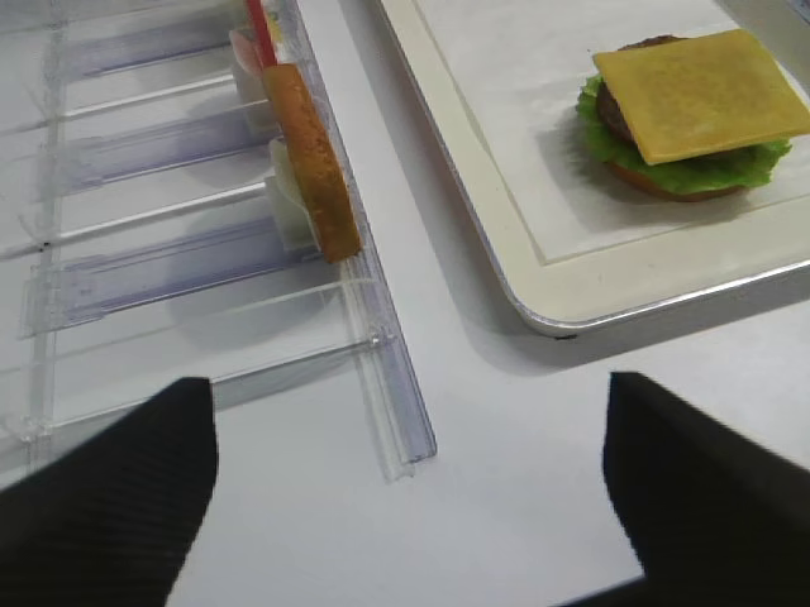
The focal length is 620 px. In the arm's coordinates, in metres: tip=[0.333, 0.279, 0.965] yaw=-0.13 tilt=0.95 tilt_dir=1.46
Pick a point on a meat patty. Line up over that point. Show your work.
Meat patty: pixel (614, 113)
Where the gripper would land: (418, 558)
Offset right in the image ≈ 0.112 m
Offset up in the image ≈ 0.219 m
Image right, in the arm's axes = (cos(yaw), sin(yaw)) = (cos(-0.13), sin(-0.13)) = (0.992, -0.130)
Image up, in the arm's axes = (-sin(yaw), cos(yaw)) = (0.130, 0.992)
Move = offset right × image right + offset up × image up = 0.112 × (0.992, -0.130) + 0.219 × (0.130, 0.992) = (0.140, 0.203) m
Goal = tip + move = (0.333, 0.279) + (0.140, 0.203) = (0.473, 0.482) m
Distance to move = √(0.140² + 0.203²) = 0.247 m
Lined up already (within 0.02 m)? 0.247 ≥ 0.02, so no
